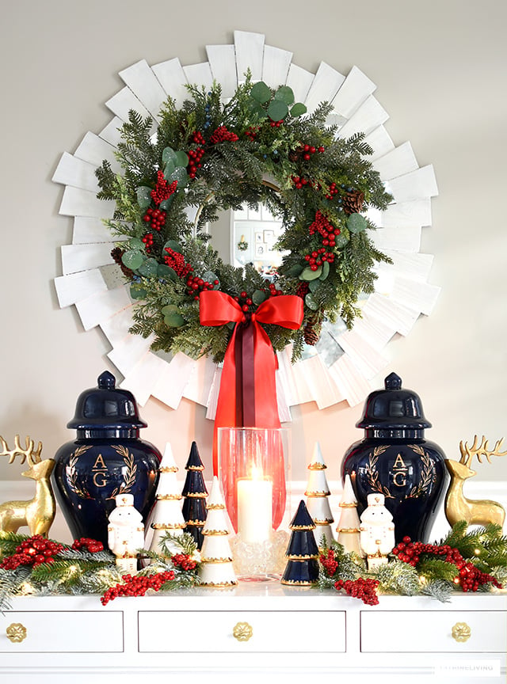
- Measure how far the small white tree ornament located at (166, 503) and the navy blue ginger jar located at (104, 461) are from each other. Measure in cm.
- The distance is about 14.9 cm.
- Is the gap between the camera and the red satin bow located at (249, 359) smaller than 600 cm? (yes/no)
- yes
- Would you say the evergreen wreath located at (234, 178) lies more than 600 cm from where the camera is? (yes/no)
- no
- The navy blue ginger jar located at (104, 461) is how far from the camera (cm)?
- Depth: 217.7 cm.
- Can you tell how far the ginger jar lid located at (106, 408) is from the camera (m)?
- That's 2.230 m.
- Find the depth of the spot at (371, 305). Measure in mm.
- 2533 mm or so.
